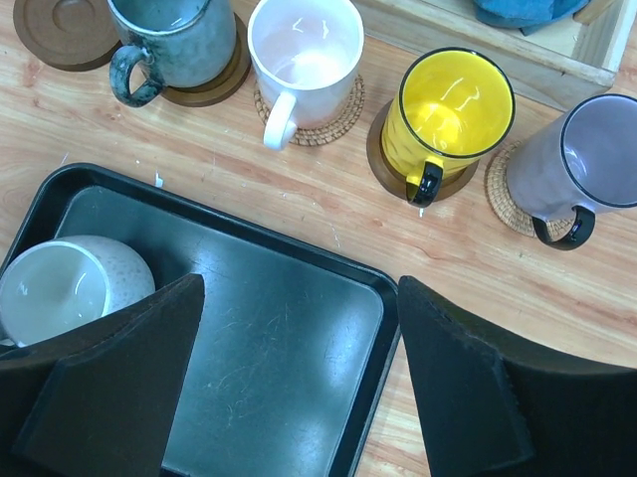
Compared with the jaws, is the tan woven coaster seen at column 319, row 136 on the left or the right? Right, I think.
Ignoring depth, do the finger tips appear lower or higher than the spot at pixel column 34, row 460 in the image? The finger tips are higher in the image.
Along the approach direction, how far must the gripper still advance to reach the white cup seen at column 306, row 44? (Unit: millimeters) About 280 mm along the axis.
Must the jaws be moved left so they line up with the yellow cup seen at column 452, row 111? No
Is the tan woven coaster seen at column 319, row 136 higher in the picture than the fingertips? Yes.
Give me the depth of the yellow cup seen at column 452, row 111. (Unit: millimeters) The yellow cup seen at column 452, row 111 sits about 355 mm away.
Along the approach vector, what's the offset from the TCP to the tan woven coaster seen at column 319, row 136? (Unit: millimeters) Approx. 232 mm.
